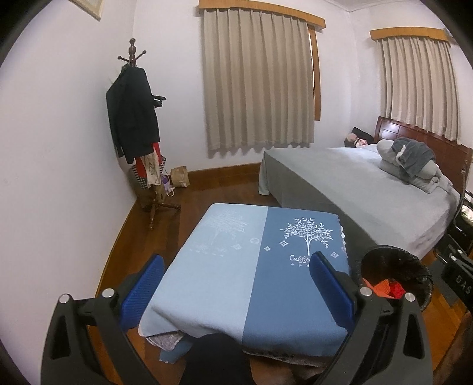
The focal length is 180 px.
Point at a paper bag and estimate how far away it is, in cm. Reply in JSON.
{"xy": [180, 176], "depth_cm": 229.9}
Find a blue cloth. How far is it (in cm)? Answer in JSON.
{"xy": [236, 266], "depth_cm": 54.5}
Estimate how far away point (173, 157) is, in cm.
229.6
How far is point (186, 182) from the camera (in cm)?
236.5
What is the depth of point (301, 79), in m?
2.020
